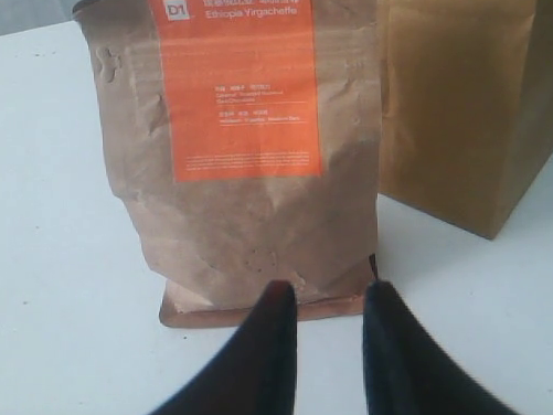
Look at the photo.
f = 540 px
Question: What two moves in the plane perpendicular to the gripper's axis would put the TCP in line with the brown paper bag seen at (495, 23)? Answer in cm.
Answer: Move 7.7 centimetres right and 4.9 centimetres up.

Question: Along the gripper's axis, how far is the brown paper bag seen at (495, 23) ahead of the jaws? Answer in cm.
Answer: Close to 16.0 centimetres.

